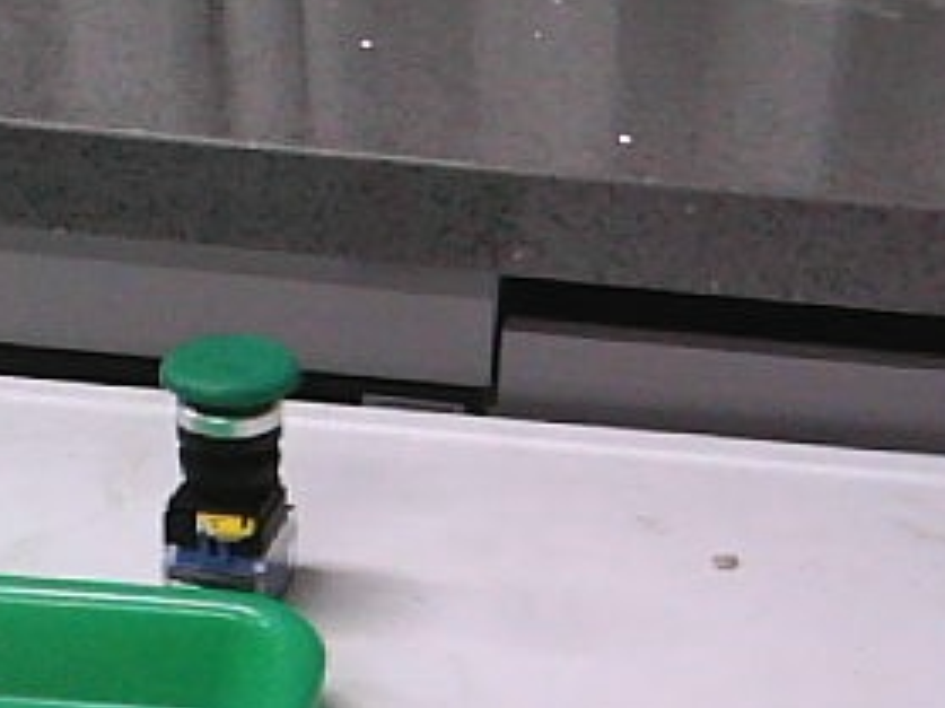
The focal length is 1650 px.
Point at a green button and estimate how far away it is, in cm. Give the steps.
Location: (221, 370)
Edge pixels: (160, 374), (299, 374)
Span in pixels = 299 - 160 = 139 px
Actual span: about 3.8 cm
Distance from the camera = focal length * actual span / span in pixels = 1650 * 3.8 / 139 = 45.1 cm
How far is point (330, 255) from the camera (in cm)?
59.9
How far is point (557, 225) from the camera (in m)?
0.59
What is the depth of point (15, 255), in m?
0.61
